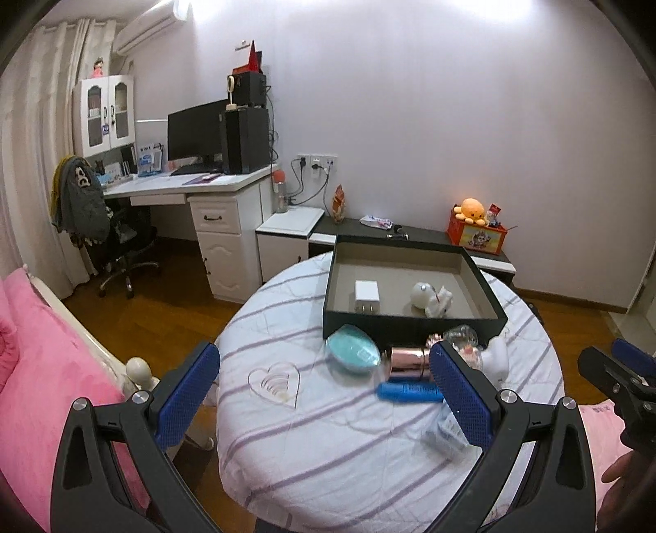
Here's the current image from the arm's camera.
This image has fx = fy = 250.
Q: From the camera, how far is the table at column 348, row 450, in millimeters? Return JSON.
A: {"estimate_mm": 211}
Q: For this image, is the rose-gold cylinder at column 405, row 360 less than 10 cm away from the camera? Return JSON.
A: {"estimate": false}
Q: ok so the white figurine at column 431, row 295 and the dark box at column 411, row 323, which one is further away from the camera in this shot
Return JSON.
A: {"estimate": "white figurine"}
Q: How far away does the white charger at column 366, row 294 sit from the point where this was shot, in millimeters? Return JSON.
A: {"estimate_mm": 399}
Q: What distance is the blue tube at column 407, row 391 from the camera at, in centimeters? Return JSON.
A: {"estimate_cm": 26.2}
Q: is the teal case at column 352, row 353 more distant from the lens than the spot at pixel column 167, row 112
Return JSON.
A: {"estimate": false}
